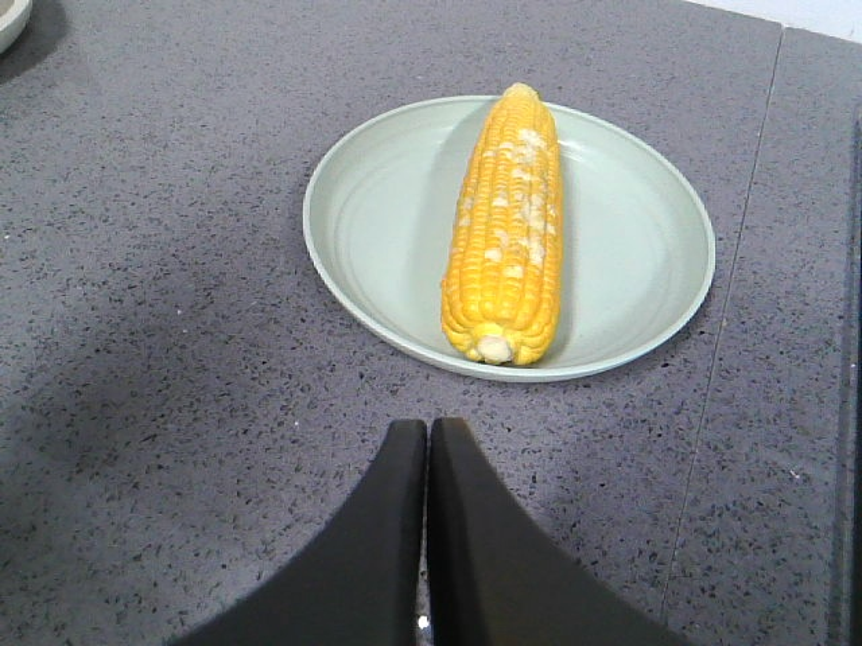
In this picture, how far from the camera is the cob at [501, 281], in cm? 27.3 cm.
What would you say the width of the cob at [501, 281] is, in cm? Looks like 5.0 cm.
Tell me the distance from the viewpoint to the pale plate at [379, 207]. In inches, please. I'd estimate 14.0 in.
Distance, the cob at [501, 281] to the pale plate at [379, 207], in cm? Roughly 11.0 cm.
